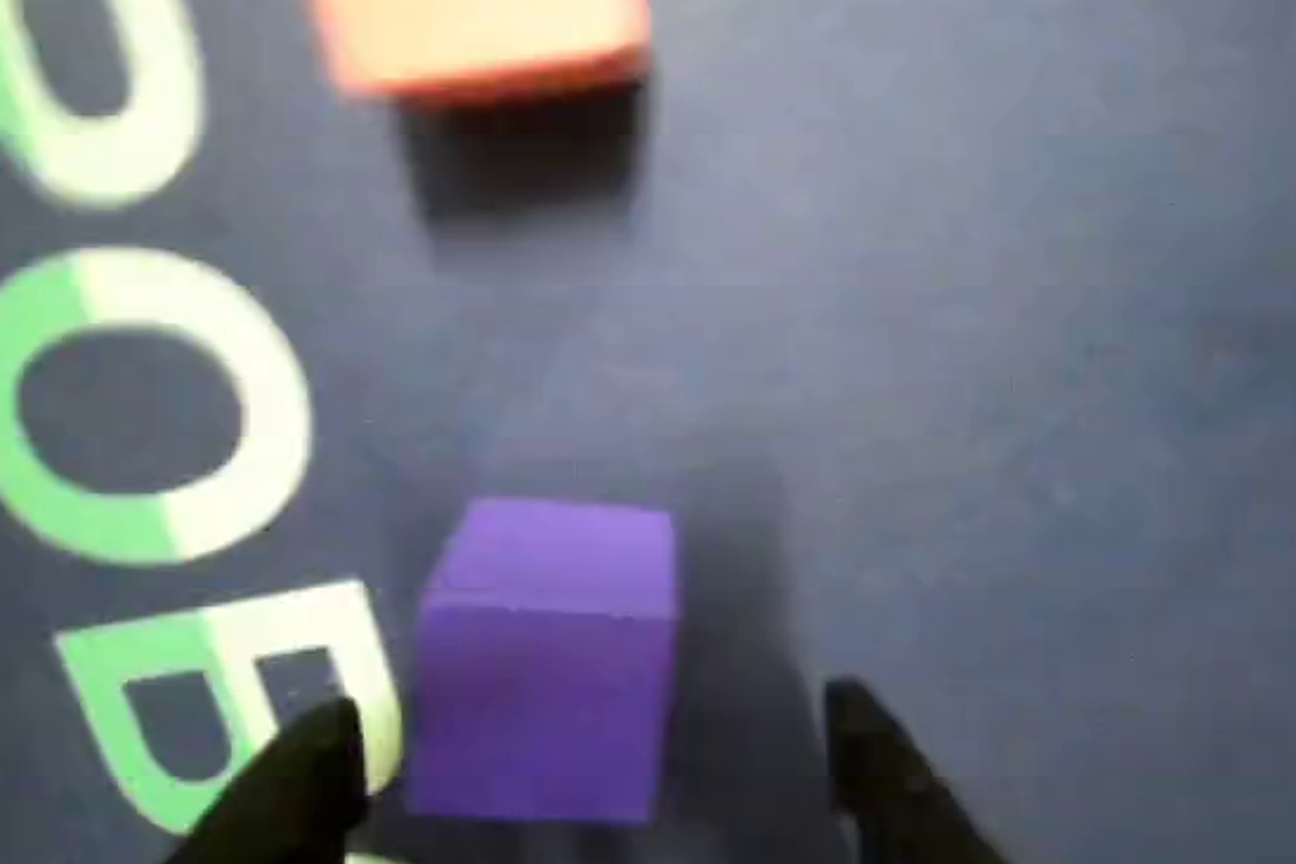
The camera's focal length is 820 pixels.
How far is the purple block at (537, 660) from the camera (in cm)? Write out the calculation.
Physical size ≈ 2.6 cm
Edges: (416, 652), (670, 670)
Size in the image = √((670 − 416)² + (670 − 652)²) = 255 px
Distance = focal length × physical size / size in the image = 820 × 2.6 / 255 = 8.4 cm
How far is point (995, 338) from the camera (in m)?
0.105
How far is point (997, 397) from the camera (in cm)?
10.7
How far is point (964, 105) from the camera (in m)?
0.096
